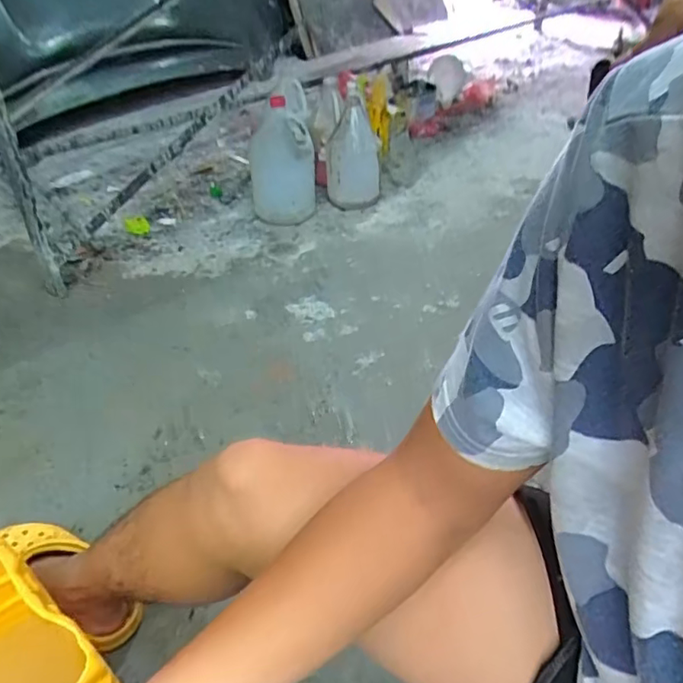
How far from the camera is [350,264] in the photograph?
1.355 meters

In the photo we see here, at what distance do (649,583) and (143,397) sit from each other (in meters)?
0.898

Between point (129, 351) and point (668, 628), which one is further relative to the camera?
point (129, 351)

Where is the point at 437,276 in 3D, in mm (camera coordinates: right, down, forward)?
(222, -151, 1309)

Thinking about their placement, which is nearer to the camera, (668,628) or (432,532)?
(668,628)

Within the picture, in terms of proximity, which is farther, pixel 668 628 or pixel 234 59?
pixel 234 59

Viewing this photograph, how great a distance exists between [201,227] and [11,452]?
0.765 metres

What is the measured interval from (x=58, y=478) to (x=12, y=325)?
454 mm

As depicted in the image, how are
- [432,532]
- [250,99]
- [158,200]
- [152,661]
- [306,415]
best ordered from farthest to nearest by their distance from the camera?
[250,99]
[158,200]
[306,415]
[152,661]
[432,532]

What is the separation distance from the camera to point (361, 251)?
1408mm

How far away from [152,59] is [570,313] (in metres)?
2.008

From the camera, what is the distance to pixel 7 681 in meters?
0.630

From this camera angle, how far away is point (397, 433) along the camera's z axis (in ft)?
3.176

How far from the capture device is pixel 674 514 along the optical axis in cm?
23.1

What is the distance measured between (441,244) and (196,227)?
64.4cm

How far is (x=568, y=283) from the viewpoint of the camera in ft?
0.799

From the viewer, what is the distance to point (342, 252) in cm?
140.5

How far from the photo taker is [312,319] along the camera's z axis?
1199 mm

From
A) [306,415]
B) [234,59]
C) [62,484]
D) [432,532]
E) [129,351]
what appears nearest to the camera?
[432,532]

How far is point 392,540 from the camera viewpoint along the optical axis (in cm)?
35.7

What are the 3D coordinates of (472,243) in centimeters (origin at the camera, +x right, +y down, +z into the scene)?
(33.6, -25.2, 144.8)

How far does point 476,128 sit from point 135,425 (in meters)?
1.631

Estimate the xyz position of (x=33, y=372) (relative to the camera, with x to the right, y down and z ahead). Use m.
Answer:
(-0.570, 0.057, 1.044)
